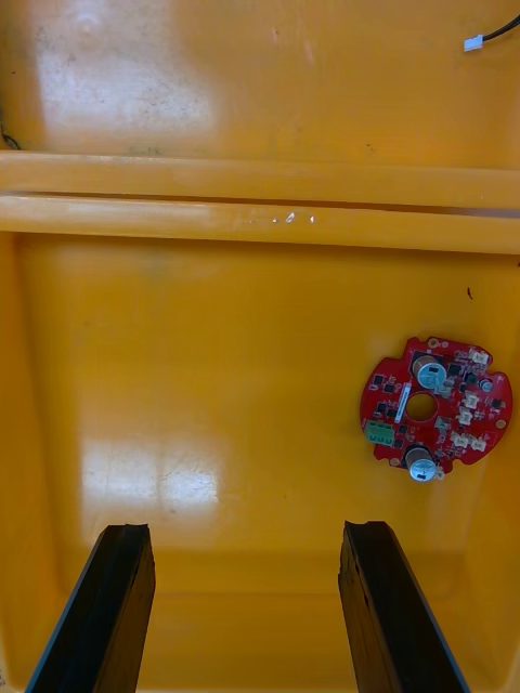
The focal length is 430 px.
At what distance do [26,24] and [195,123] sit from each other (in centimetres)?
9.3

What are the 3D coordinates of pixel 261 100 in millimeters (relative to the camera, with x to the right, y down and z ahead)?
(6, -122, 219)

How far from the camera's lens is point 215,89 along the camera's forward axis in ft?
0.71

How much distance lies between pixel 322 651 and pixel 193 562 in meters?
0.10

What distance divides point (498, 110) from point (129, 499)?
1.066 feet

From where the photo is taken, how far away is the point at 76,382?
0.871 feet

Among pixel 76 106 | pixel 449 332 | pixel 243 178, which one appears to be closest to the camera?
pixel 243 178

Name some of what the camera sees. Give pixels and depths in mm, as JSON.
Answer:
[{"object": "round red circuit board", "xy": [437, 407], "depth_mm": 268}]

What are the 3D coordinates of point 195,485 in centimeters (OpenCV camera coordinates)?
(-3.7, 10.3, 29.1)

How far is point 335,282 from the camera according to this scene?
0.819 ft

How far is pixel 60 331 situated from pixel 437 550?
0.31 metres

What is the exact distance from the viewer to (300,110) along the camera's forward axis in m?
0.22

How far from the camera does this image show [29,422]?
265 mm

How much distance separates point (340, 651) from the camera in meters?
0.28

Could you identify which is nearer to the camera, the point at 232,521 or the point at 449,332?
the point at 449,332

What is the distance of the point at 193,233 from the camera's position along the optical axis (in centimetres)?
17.7

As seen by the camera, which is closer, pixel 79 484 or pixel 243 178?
pixel 243 178

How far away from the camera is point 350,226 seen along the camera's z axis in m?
0.18
